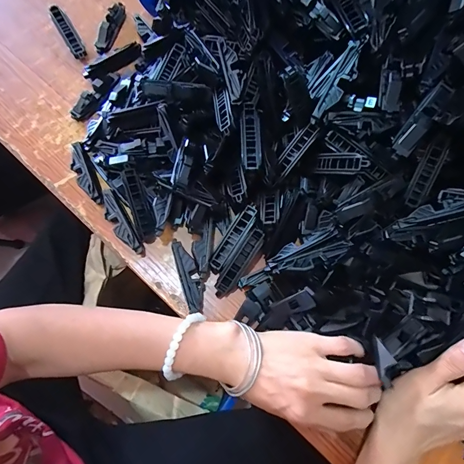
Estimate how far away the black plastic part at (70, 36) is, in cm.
41.5
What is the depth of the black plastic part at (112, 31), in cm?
43.2
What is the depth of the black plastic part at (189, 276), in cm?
33.7
